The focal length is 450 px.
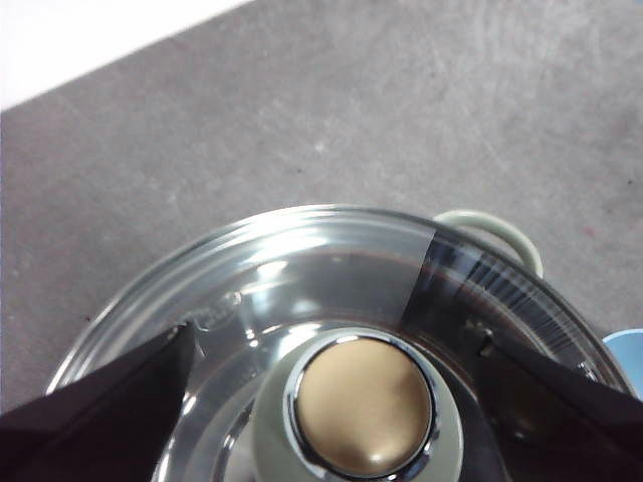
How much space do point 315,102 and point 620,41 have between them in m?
0.414

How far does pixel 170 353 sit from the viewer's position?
0.368ft

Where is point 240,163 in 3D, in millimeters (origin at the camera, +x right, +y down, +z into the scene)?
(-88, -78, 452)

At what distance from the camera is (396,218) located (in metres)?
0.243

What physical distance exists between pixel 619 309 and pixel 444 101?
278 millimetres

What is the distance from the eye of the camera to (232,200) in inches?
16.70

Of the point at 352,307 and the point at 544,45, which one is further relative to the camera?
the point at 544,45

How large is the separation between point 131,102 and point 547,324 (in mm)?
471

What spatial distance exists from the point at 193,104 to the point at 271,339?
13.52 inches

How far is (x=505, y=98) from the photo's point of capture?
518 millimetres

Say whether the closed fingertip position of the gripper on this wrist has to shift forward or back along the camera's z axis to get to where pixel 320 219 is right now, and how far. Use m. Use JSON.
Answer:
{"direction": "forward", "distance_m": 0.110}

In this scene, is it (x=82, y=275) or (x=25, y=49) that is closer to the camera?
(x=82, y=275)

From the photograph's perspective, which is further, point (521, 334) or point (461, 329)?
point (461, 329)

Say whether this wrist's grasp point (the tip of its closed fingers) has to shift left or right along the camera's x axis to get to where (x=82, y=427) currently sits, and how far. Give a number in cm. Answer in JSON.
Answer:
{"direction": "left", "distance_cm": 4.4}

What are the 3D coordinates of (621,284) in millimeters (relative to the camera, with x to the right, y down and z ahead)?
(242, 36, 380)

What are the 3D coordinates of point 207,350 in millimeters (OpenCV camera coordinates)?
(-62, 56, 234)

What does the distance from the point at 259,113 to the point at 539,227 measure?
1.000ft

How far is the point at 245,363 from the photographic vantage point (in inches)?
9.79

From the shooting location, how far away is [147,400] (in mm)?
103

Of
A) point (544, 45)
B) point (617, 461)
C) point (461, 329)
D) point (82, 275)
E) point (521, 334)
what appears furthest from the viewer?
point (544, 45)

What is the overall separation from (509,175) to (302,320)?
0.295 m

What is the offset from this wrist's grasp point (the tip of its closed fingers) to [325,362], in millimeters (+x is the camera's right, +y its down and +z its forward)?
(-1, 11, 10)

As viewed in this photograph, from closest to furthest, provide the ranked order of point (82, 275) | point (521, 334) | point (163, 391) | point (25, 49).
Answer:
1. point (163, 391)
2. point (521, 334)
3. point (82, 275)
4. point (25, 49)

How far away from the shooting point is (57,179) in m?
0.436

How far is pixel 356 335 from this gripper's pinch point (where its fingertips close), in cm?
1.9

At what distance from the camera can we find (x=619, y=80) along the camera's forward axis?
0.541m

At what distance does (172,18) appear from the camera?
57.3cm
